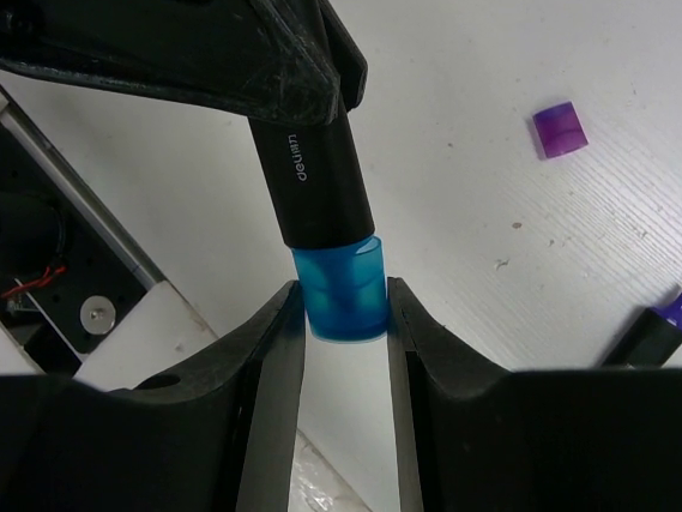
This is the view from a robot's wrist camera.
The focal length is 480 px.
Question: Camera-wise, the highlighter seen at (312,176) or the loose purple cap seen at (560,128), which is closer? Answer in a sentence.
Answer: Pretty sure it's the highlighter.

Question: Is the loose purple cap seen at (560,128) more than 10 millimetres wide, edge to edge? (Y/N)
Answer: Y

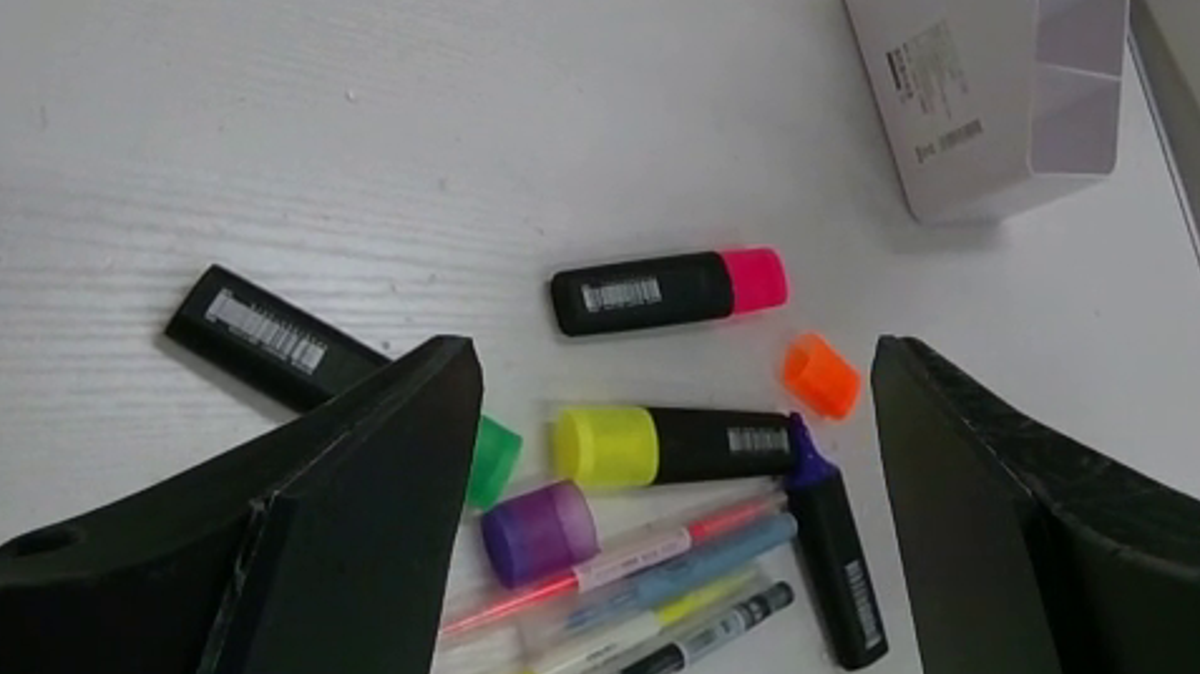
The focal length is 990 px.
Question: Camera-wise, the open purple-tipped highlighter seen at (836,549) or the white divided box seen at (1007,33), which is closer? Answer in a sentence.
Answer: Pretty sure it's the open purple-tipped highlighter.

Question: Is the purple cap seen at (539,531) more than 57 millimetres wide, edge to edge? (Y/N)
Answer: N

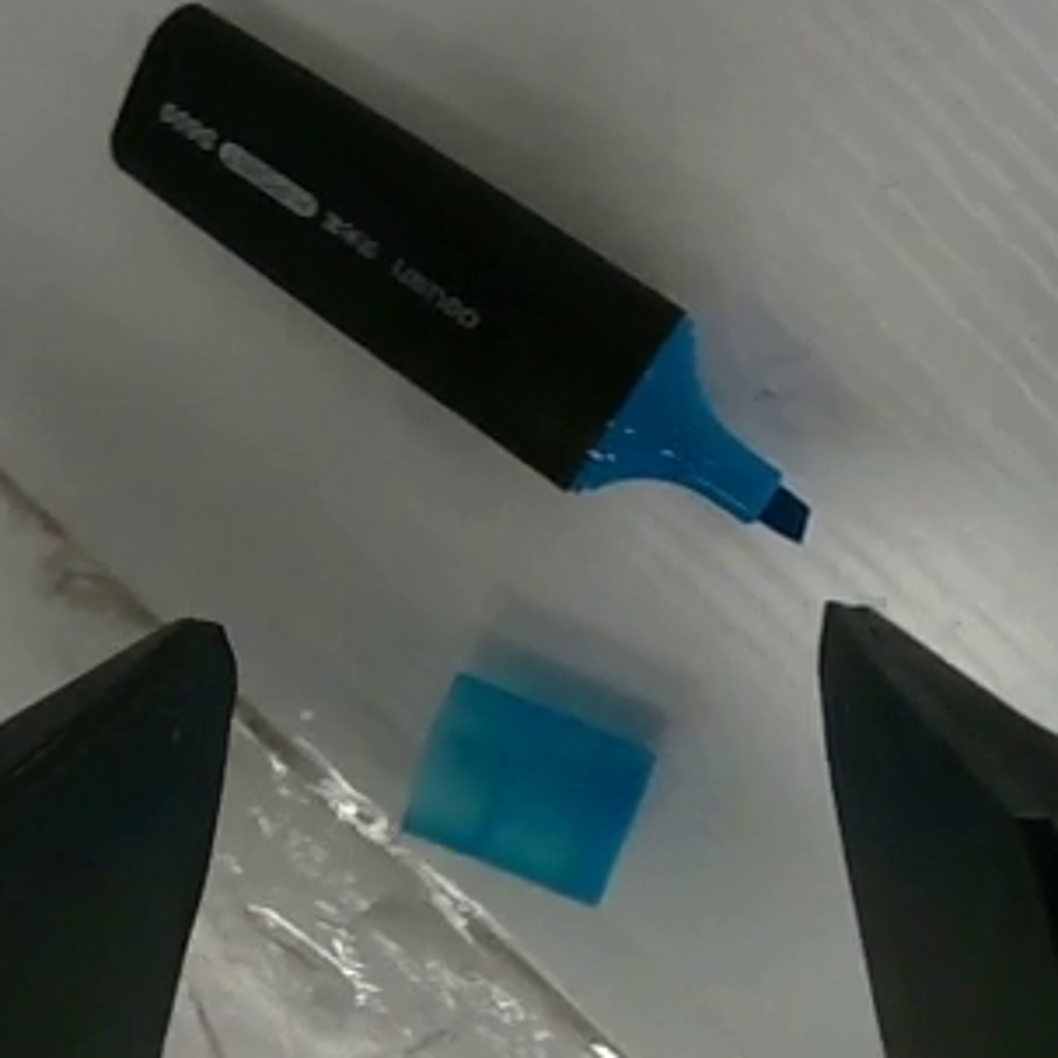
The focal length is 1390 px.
Question: Camera-wise, the blue highlighter seen at (396,298) or the blue cap seen at (535,794), which is closer? Answer in a sentence.
Answer: Pretty sure it's the blue highlighter.

Question: Is the blue cap seen at (535,794) more than 70 millimetres wide, edge to edge? (Y/N)
Answer: N

